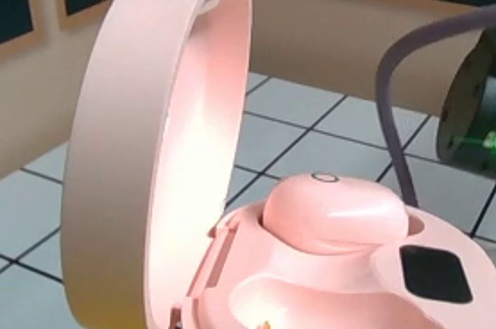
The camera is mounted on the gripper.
(1) In a top-to-bottom list of what's in the photo, would the empty socket be placed after the seated pink earbud @ 332,215?
Solution: yes
(2) If you crop this photo from the top edge downward, is the seated pink earbud @ 332,215 the last of the two to be cut away, compared with the empty socket?
Solution: no
(3) Taking min over x of the image's centre point and the seated pink earbud @ 332,215, which would be picked, the object or the centre?
Solution: the centre
